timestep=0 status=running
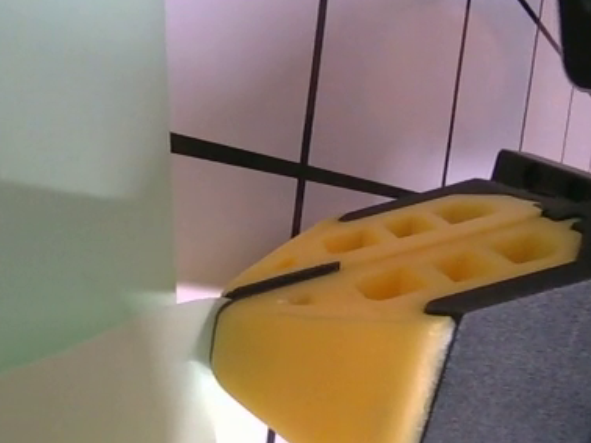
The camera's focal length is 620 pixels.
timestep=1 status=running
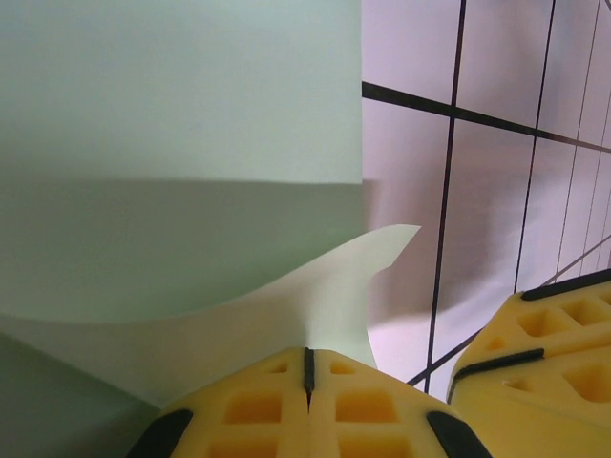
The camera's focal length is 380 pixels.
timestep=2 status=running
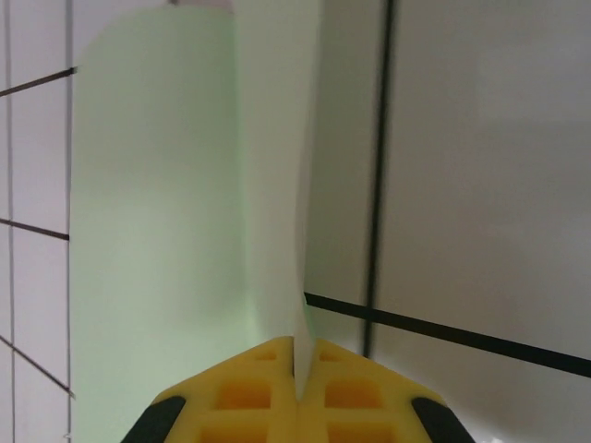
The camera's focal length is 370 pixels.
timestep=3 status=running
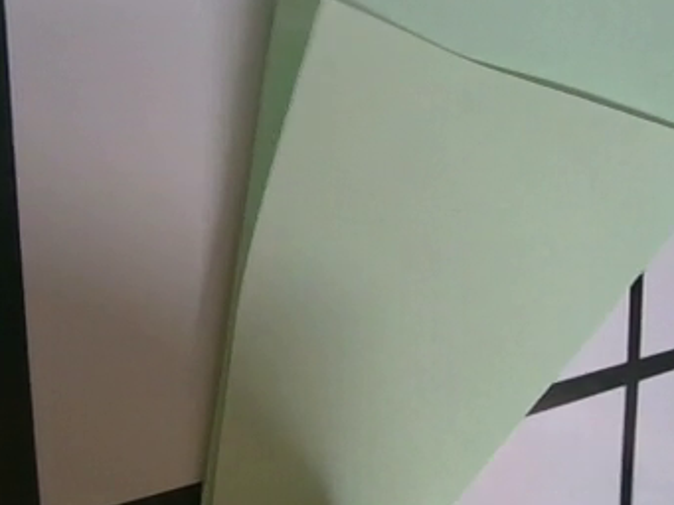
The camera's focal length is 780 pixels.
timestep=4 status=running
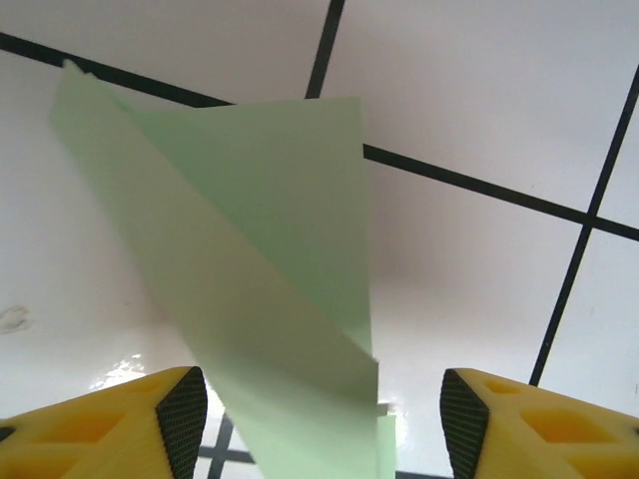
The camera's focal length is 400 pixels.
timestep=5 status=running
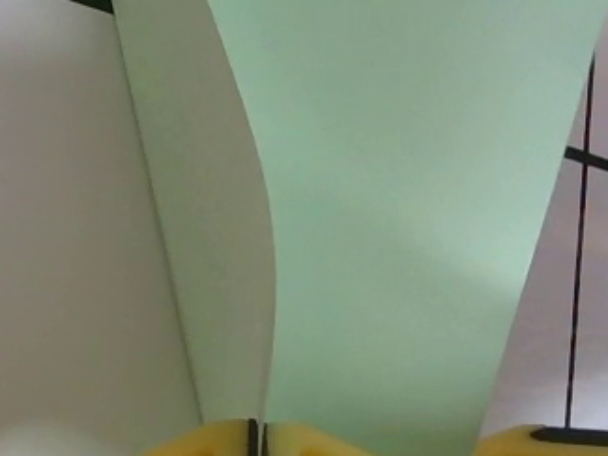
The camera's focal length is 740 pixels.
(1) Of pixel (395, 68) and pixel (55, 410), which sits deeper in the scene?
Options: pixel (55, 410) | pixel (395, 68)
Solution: pixel (395, 68)
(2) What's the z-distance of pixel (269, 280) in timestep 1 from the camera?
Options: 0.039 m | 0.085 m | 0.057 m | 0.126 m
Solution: 0.085 m
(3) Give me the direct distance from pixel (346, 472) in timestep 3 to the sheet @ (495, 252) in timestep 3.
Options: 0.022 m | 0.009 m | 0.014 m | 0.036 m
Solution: 0.036 m
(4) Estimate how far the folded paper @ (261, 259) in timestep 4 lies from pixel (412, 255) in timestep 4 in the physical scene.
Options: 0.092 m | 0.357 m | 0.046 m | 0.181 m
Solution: 0.046 m
